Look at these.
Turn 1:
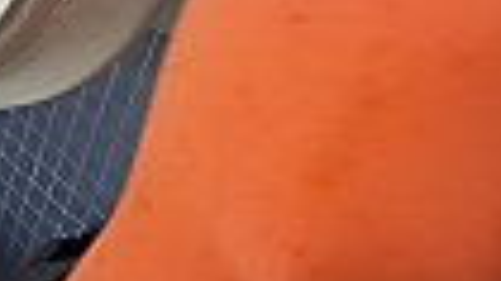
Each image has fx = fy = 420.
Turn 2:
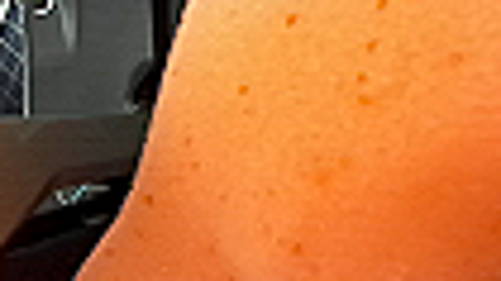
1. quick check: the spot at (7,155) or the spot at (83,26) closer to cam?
The spot at (7,155), by the look of it.
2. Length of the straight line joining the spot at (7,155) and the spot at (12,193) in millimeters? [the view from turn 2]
Roughly 29 mm in a straight line.
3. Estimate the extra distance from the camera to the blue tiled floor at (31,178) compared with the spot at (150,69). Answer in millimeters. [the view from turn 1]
167 mm behind.
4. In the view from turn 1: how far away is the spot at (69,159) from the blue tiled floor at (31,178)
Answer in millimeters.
Just about 127 mm.
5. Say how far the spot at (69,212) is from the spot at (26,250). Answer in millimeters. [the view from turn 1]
Close to 174 mm.
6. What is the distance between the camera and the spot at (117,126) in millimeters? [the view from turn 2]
I'd estimate 326 mm.
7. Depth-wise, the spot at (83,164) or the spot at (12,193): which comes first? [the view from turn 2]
The spot at (12,193) is closer to the camera.
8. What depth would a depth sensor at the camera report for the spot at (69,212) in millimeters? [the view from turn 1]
I'd estimate 827 mm.
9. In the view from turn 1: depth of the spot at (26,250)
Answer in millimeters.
The spot at (26,250) sits about 897 mm away.
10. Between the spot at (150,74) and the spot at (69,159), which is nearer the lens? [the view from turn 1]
The nearer one is the spot at (150,74).
